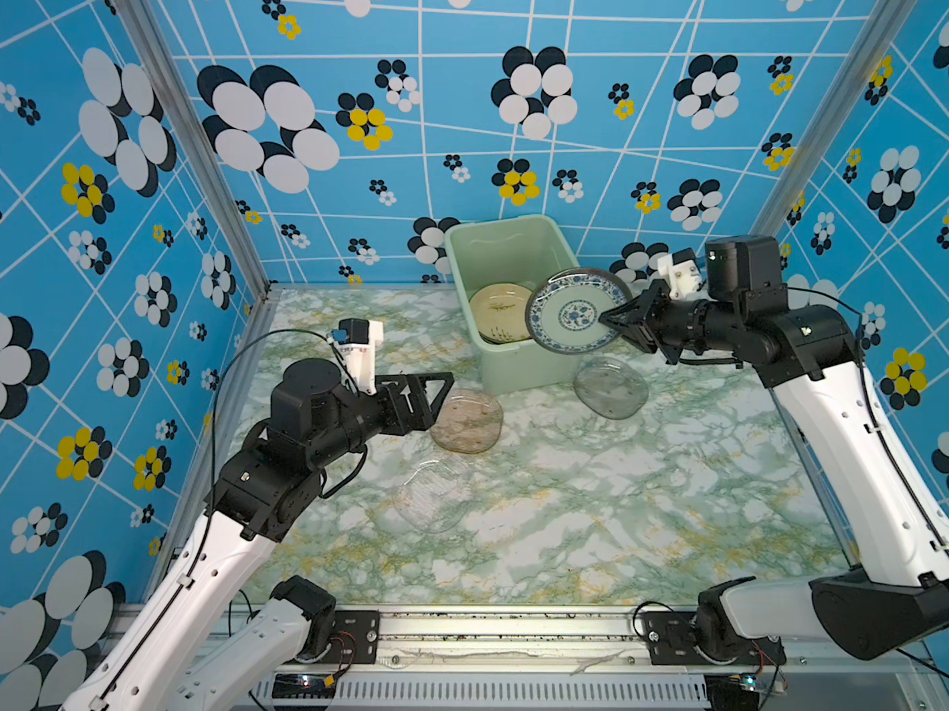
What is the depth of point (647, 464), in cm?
93.1
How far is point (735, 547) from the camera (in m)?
0.84
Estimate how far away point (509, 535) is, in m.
0.85
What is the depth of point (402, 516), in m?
0.86
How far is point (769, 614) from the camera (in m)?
0.57
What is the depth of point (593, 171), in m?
1.03
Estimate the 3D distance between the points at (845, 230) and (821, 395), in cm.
65.2
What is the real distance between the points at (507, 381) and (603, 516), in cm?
31.1
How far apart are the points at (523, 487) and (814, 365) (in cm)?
57.3
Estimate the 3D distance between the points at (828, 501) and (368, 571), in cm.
85.9
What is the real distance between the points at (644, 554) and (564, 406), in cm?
30.5
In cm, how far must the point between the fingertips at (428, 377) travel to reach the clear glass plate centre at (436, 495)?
32.8
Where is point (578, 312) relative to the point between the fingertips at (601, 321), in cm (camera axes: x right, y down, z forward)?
-2.8, -1.3, 1.8
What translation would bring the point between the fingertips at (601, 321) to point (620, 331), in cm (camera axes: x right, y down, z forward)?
0.9, 1.4, -5.7
